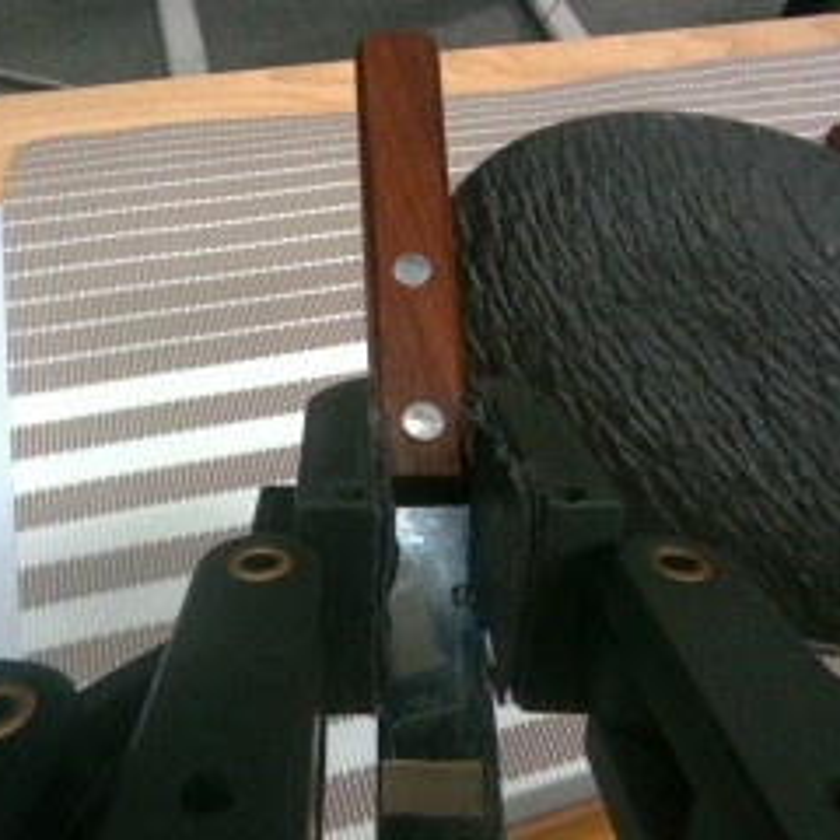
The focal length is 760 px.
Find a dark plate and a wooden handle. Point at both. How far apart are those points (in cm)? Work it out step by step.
Dark plate: pixel (813, 376), depth ≈ 24.5 cm
Wooden handle: pixel (418, 376), depth ≈ 9.8 cm
Offset across the image ≈ 14.1 cm
Depth offset = 24.5 − 9.8 = 14.7 cm
Total distance = √(offset across the image² + depth offset²) = √(14.1² + 14.7²) = 20.4 cm
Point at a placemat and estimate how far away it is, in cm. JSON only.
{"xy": [187, 246], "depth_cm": 26.7}
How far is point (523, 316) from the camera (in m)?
0.24
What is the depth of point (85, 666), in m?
0.19
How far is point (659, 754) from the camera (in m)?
0.07
